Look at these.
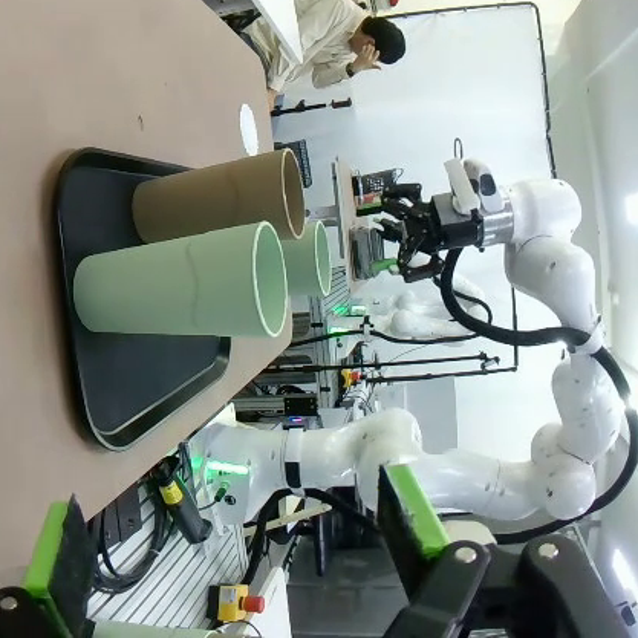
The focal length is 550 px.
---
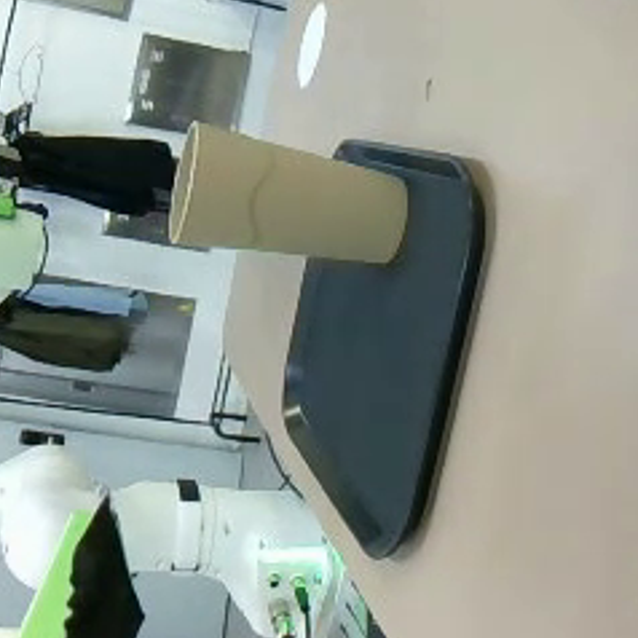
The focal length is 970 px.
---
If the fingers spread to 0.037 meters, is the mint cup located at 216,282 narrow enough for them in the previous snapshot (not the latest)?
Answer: no
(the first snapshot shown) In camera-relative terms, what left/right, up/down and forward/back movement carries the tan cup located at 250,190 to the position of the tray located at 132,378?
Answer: 0.110 meters to the left; 0.172 meters down; 0.022 meters forward
